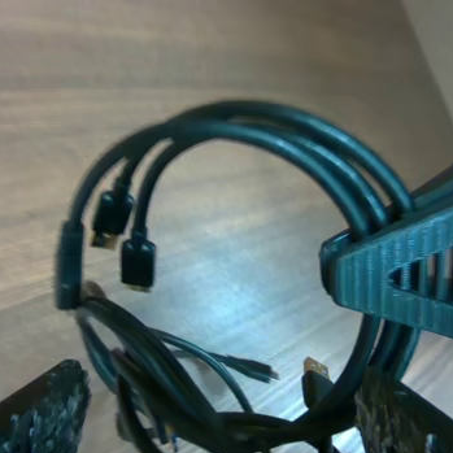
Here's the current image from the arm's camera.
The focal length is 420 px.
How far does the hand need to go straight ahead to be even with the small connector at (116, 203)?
0.089m
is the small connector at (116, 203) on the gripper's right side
no
